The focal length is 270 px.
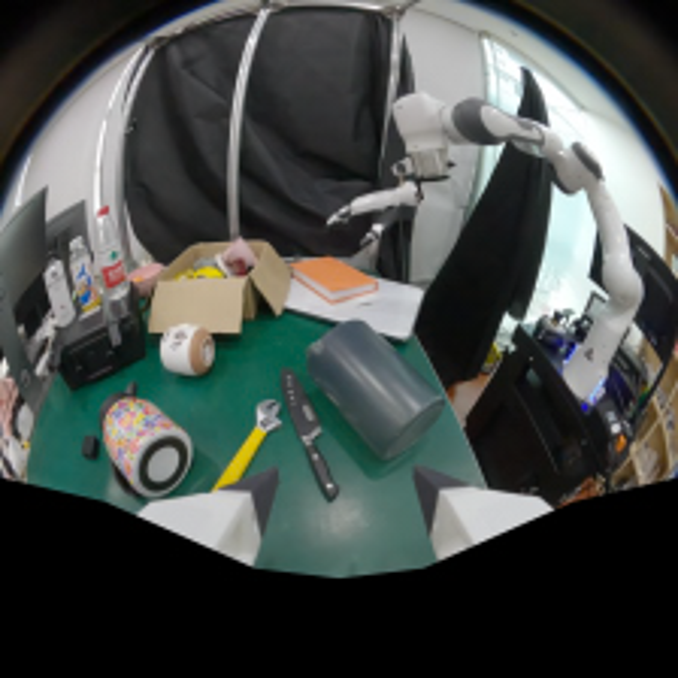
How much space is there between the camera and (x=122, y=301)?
433 millimetres

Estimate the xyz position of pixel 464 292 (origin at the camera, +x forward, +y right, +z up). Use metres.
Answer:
(1.183, 0.615, 0.240)

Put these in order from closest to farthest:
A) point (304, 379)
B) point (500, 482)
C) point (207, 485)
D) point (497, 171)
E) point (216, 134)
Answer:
point (207, 485) → point (304, 379) → point (216, 134) → point (500, 482) → point (497, 171)

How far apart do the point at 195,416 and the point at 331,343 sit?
26.5 cm

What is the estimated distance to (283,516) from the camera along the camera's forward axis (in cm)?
28.2

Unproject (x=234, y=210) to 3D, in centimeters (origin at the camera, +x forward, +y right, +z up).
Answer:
(72.2, -33.3, 41.6)

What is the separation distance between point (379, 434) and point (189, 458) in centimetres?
26.7

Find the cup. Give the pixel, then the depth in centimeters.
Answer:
(146, 446), 23.1 centimeters

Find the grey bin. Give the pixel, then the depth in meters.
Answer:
(376,391), 0.325 meters

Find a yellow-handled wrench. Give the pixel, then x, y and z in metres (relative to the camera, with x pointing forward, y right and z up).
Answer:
(249, 446), at (0.352, -0.131, -0.156)

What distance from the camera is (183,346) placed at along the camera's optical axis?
1.310ft

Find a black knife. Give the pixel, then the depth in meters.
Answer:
(310, 434), 0.382 meters

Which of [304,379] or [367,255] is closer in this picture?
[304,379]

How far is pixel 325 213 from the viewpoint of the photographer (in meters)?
0.784

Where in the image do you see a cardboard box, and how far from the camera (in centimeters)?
(216, 289), 51.8 centimeters

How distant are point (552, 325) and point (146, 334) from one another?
1136 mm

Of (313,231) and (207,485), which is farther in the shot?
(313,231)

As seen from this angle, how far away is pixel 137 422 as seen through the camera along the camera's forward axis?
241 millimetres

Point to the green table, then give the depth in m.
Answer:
[370,537], 0.267 m

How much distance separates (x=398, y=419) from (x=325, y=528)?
17.2cm

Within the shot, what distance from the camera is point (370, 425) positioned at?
0.323 metres

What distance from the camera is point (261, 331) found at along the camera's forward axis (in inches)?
23.19

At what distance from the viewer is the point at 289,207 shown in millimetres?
768
